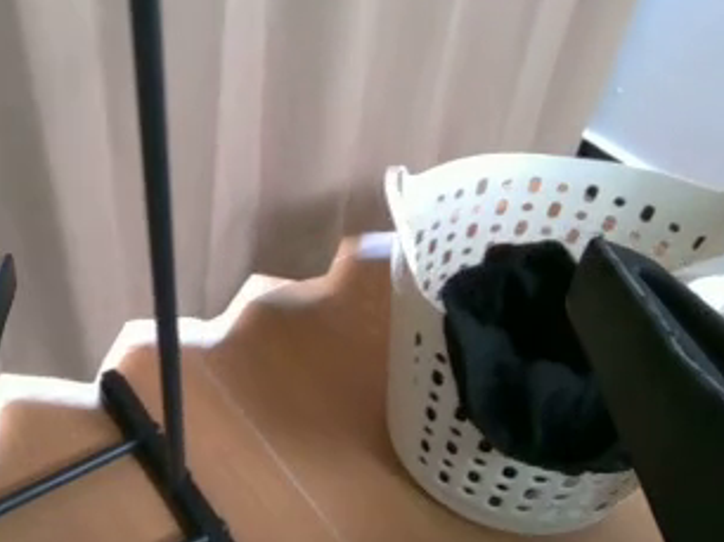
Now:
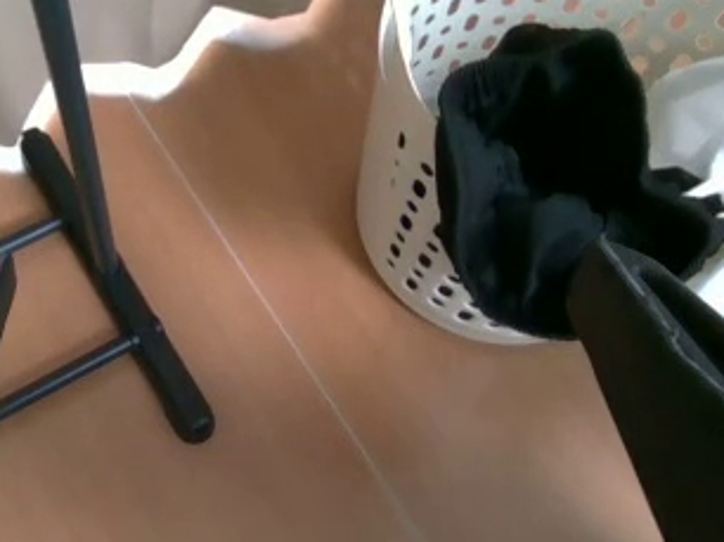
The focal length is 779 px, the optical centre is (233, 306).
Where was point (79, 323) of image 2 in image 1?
[151, 530]
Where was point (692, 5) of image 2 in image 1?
[631, 243]
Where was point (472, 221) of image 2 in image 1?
[480, 381]
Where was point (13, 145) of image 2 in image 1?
[93, 383]
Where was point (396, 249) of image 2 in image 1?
[426, 444]
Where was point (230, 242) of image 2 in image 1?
[280, 457]
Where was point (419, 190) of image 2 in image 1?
[438, 379]
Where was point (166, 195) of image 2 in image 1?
[222, 421]
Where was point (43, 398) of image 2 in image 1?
out of view
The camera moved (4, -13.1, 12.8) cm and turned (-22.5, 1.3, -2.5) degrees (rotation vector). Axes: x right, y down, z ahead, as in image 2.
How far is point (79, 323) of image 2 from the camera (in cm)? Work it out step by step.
In image 1: (151, 530)
Lens distortion: small
With the camera's turn undone = (151, 530) rotated by (22.5, -1.3, 2.5) degrees = (133, 214)
Parallax in y = 214 - 323 = -109 px
Pixels from centre = 214 - 306 = -92 px
Depth = (focal length * move down - pixels from centre * move ahead) / parallax = (779 * (-13.1) - (-92) * 12.8) / (-109) = (-10204.9 - (-1177.6)) / (-109) = -9027.3 / (-109) = 82.8 cm
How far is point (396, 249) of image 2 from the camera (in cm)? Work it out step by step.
In image 1: (426, 444)
Lens distortion: small
With the camera's turn undone = (426, 444) rotated by (22.5, -1.3, 2.5) degrees = (409, 142)
Parallax in y = 142 - 249 = -107 px
Pixels from centre = 142 - 306 = -164 px
Depth = (focal length * move down - pixels from centre * move ahead) / parallax = (779 * (-13.1) - (-164) * 12.8) / (-107) = (-10204.9 - (-2099.2)) / (-107) = -8105.7 / (-107) = 75.8 cm
